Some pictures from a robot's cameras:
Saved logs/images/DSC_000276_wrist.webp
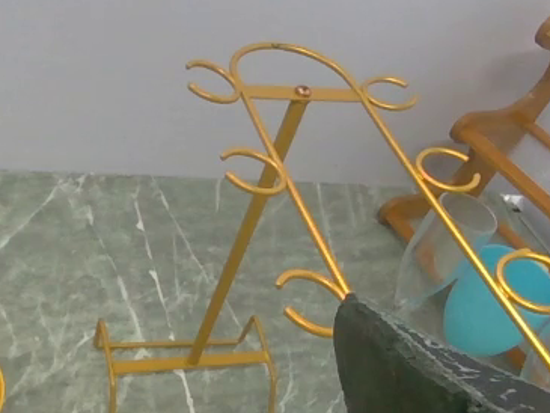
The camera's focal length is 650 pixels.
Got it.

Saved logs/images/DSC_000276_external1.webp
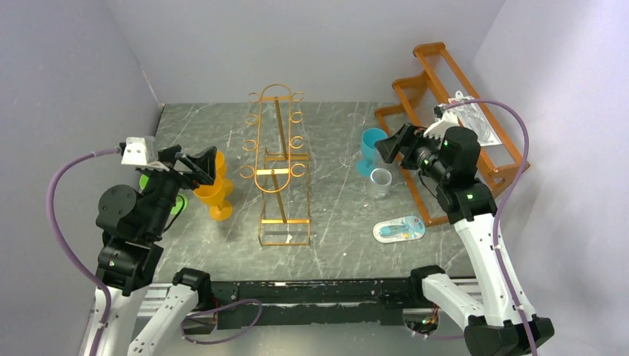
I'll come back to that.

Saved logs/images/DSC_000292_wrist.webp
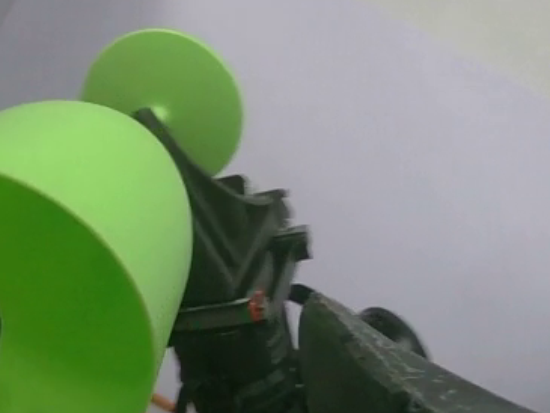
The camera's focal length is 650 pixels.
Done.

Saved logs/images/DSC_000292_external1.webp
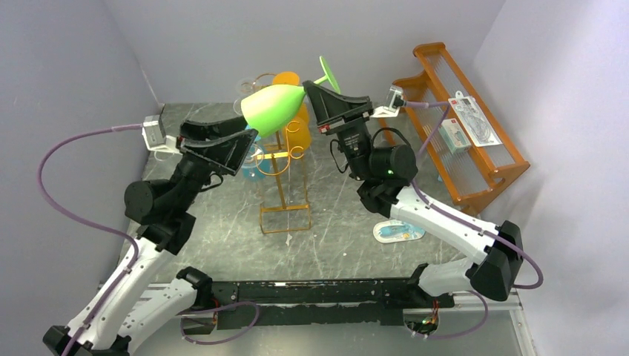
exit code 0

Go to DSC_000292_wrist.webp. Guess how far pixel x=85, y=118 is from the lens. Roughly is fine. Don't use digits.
seven inches
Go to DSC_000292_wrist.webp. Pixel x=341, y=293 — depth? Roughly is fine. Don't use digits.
thirty-four inches
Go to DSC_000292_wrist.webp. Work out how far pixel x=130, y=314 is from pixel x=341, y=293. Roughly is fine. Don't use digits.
twenty-nine inches
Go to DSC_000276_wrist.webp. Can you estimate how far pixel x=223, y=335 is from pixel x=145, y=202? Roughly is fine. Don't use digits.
eight inches
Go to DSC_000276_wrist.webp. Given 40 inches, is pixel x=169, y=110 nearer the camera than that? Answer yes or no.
yes
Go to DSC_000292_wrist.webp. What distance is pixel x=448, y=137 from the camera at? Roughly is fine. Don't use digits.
thirty-six inches
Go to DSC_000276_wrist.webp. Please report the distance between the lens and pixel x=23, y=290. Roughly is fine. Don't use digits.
twenty-four inches
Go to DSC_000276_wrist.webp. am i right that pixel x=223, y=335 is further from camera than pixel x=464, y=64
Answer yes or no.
no
